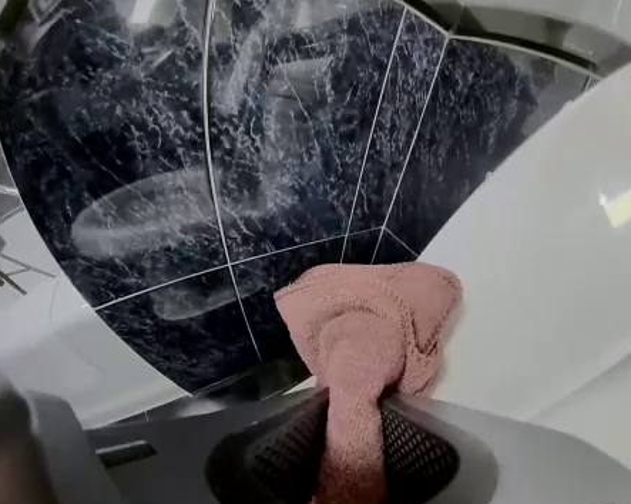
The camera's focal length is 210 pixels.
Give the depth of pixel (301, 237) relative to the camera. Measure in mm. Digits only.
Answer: 390
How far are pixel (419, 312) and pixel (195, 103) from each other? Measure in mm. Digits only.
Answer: 277
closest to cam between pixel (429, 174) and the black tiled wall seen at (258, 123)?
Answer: black tiled wall seen at (258, 123)
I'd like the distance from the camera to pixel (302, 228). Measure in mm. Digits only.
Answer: 379
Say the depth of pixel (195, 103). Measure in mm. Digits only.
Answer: 197
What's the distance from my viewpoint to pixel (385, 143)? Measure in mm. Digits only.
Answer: 338
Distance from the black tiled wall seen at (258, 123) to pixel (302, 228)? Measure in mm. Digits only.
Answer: 183
